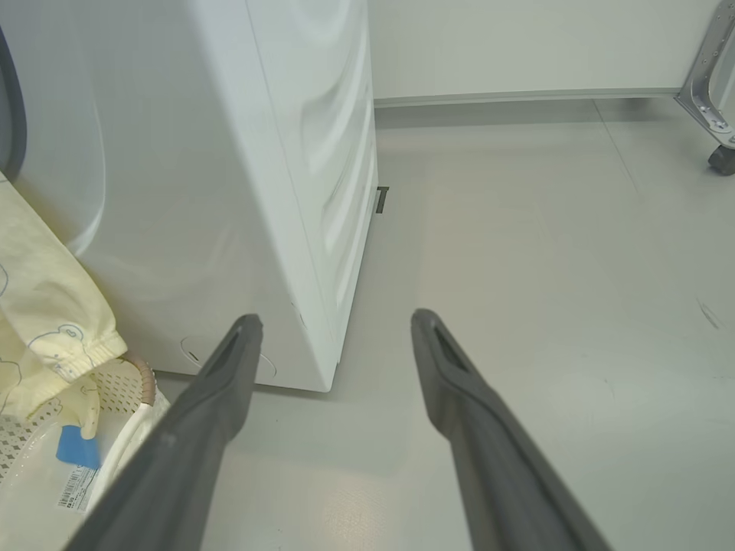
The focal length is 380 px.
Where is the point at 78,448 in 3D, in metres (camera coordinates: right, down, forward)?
(-0.360, 0.216, 0.438)

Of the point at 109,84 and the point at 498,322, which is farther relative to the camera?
the point at 498,322

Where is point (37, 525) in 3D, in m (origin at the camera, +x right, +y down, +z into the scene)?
(-0.372, 0.284, 0.386)

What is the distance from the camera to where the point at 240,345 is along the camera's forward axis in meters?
0.090

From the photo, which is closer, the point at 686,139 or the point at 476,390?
the point at 476,390

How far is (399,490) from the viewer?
39.3 centimetres

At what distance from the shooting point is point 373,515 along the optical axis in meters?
0.379

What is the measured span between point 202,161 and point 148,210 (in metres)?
0.072

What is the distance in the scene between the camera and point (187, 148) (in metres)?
0.213

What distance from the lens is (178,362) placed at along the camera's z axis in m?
0.448

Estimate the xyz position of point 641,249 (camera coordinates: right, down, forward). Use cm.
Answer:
(41.0, -3.8, 59.5)

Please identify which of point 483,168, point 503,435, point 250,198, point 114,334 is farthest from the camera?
point 483,168

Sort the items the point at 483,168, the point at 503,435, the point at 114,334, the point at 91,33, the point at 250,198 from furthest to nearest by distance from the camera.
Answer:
the point at 483,168 > the point at 114,334 > the point at 250,198 > the point at 91,33 > the point at 503,435

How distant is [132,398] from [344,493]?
0.273 meters

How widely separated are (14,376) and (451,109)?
96.3 cm

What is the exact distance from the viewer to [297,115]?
0.293 metres

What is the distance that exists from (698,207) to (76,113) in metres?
0.838

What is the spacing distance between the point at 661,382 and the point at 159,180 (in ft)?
1.799

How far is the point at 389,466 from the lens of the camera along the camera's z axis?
409mm

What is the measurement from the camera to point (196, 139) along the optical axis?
20.7 cm

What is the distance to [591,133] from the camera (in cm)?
82.6

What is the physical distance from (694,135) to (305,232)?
0.875 meters
